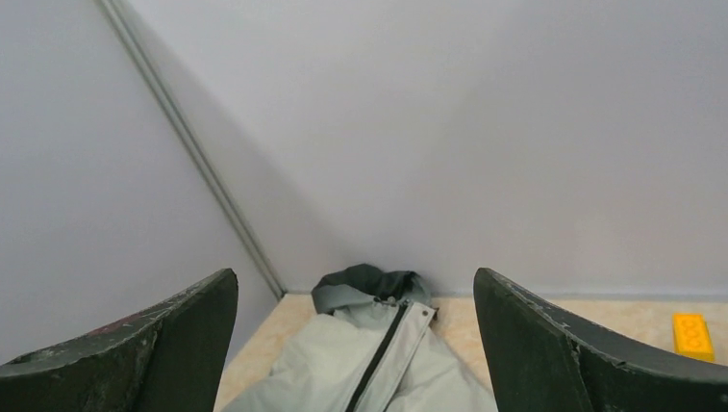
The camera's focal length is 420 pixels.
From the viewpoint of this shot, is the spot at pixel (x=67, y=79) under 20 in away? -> No
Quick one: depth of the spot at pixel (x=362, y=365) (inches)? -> 29.6 in
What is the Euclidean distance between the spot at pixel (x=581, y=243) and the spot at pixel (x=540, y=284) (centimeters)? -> 12.5 cm
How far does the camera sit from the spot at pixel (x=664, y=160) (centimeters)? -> 59.2 cm
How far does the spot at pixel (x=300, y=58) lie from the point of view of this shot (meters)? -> 0.756 m
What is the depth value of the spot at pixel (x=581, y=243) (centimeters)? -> 71.5 cm
